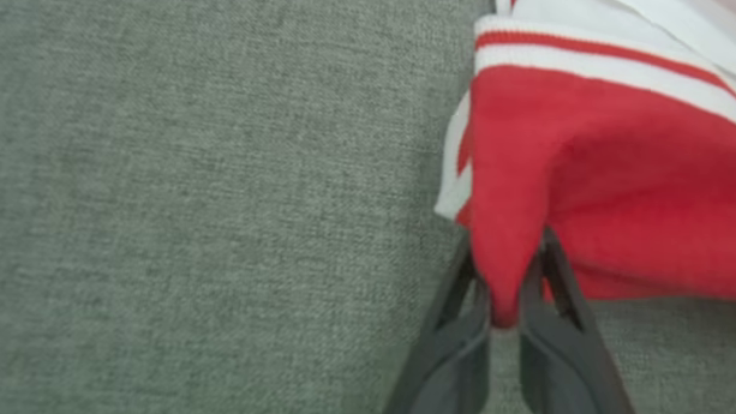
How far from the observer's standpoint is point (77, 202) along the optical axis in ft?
0.388

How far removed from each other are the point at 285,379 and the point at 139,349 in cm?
2.4

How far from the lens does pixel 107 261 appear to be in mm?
113

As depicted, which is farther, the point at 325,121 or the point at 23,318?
the point at 325,121

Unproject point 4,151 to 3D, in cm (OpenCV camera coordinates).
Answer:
(-6.6, -1.0, 12.2)

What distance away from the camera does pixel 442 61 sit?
0.146 metres

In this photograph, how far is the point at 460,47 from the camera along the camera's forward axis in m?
0.150

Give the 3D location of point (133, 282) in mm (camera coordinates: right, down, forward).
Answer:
(-40, 13, 111)

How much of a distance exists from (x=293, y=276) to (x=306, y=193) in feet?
0.059

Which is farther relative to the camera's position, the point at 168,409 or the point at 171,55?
the point at 171,55

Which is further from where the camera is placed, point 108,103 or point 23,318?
point 108,103

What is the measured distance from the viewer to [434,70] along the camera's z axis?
0.144m

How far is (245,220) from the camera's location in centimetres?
11.9

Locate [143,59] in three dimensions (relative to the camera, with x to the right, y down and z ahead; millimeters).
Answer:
(-47, -32, 136)

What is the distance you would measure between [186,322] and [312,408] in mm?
26

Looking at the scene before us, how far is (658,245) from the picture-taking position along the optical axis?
112 millimetres

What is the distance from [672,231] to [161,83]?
0.367ft

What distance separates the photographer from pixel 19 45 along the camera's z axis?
135mm

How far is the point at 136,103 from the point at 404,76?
0.057 metres

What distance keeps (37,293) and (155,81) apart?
49mm

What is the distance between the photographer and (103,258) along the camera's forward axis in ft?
0.371
